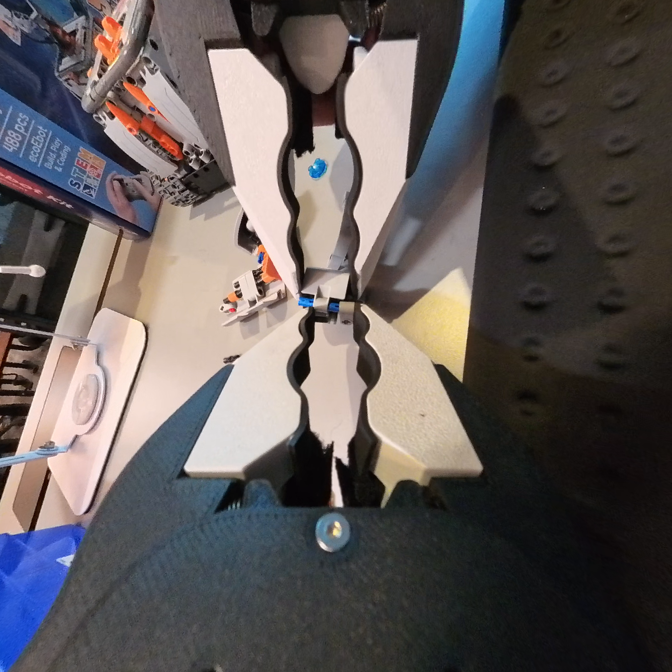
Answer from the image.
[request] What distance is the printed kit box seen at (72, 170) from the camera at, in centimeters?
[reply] 30.4
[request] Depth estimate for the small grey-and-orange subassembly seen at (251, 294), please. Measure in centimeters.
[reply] 22.8
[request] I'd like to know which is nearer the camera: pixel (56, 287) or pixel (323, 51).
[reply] pixel (323, 51)
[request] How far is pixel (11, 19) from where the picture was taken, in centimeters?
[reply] 25.9
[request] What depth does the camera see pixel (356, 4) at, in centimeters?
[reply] 8.6
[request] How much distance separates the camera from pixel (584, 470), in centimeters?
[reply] 9.9
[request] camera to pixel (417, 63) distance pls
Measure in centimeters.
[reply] 9.4
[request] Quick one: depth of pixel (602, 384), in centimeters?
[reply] 10.2
